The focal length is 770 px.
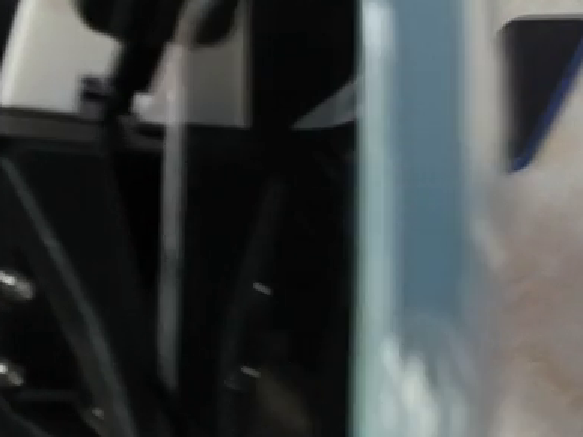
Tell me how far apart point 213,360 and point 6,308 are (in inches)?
1.96

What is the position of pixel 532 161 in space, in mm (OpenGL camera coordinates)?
(146, 34, -457)

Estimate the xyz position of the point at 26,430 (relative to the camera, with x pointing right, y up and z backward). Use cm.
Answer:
(-5.2, -4.2, -14.2)

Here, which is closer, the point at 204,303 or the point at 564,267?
the point at 204,303

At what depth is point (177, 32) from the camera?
147 mm

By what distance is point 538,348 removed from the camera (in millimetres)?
367

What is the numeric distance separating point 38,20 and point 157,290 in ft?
0.231

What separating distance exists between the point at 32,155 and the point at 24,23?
0.125ft

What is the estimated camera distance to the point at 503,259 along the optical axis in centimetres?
41.5

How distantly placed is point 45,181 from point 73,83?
41 mm

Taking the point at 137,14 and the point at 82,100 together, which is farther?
the point at 82,100

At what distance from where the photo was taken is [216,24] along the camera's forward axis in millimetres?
147

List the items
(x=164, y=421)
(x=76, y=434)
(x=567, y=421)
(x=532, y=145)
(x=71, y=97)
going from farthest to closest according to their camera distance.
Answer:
(x=532, y=145)
(x=567, y=421)
(x=71, y=97)
(x=76, y=434)
(x=164, y=421)

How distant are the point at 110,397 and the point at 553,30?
1.600 feet

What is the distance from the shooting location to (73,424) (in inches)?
5.58

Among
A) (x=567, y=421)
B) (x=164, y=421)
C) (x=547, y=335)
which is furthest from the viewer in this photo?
(x=547, y=335)

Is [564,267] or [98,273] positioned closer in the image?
[98,273]

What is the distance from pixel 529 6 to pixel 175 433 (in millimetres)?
541

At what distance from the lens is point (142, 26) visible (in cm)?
14.4

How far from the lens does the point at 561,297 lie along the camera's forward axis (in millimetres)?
381

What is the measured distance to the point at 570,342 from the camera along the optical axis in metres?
0.361

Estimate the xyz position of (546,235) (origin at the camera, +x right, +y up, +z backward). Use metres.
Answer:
(0.139, -0.009, -0.413)

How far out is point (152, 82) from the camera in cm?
17.2
